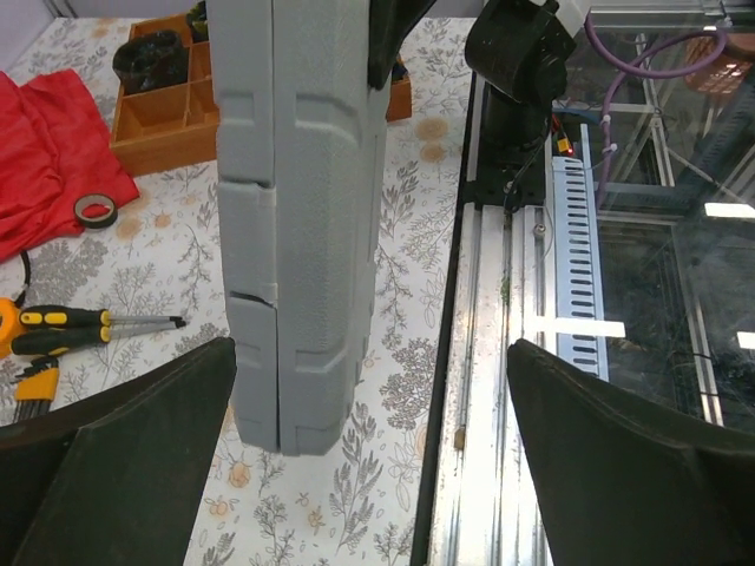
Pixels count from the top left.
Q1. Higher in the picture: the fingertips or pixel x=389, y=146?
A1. In the picture, pixel x=389, y=146 appears higher than the fingertips.

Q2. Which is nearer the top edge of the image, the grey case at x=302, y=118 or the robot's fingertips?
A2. The grey case at x=302, y=118 is closer to the top edge than the robot's fingertips.

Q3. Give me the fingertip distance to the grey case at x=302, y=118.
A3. The grey case at x=302, y=118 lies roughly 2.9in from the fingertips.

